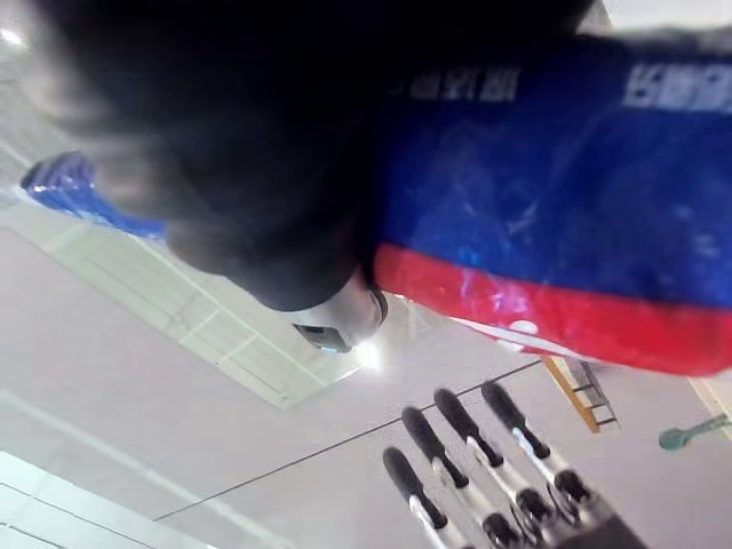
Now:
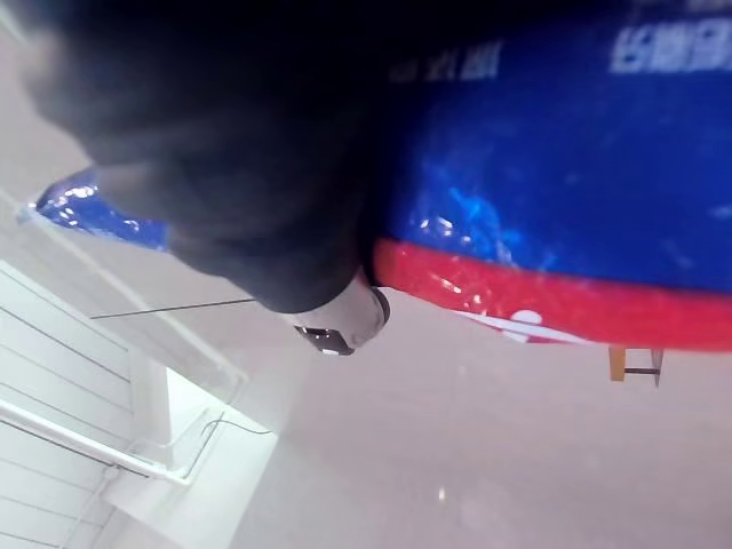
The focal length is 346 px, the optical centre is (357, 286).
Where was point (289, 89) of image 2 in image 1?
on the gripper
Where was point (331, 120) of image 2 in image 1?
on the gripper
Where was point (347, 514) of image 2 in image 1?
out of view
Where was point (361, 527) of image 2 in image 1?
out of view
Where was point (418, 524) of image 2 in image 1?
out of view
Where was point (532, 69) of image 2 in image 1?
on the gripper
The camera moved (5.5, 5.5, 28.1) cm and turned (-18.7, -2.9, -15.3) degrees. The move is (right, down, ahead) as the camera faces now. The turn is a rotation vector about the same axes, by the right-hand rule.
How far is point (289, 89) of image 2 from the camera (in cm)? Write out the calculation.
Match in image 1: it moves with the camera, so can't triangulate
Estimated depth ≈ 5.4 cm
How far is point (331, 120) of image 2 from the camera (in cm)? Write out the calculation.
Match in image 1: it moves with the camera, so can't triangulate
Estimated depth ≈ 6.1 cm
